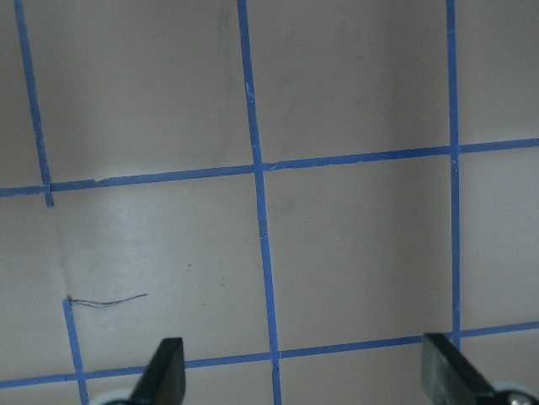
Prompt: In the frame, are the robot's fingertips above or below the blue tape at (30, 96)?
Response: The robot's fingertips appear below the blue tape at (30, 96) in the frame.

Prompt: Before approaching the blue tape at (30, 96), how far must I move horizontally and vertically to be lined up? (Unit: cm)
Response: The sideways and vertical offset from the gripper's axis to the blue tape at (30, 96) is 29 cm left and 15 cm up.

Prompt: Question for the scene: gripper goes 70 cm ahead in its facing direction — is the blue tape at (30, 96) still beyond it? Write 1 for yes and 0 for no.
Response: 0

